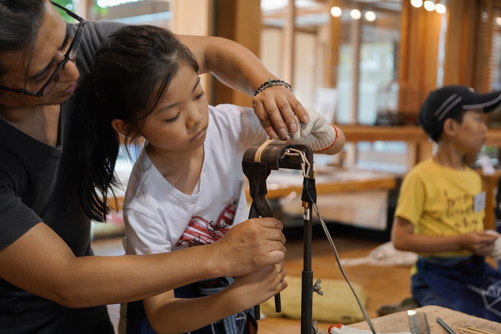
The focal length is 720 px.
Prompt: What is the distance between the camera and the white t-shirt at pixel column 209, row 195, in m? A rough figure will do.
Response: 1.5 m

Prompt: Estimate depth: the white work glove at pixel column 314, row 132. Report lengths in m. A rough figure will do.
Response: 1.4 m

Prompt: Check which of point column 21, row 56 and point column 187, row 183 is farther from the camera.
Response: point column 187, row 183

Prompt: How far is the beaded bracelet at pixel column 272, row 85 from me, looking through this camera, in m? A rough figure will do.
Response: 1.4 m

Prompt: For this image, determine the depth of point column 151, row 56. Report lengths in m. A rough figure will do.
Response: 1.3 m

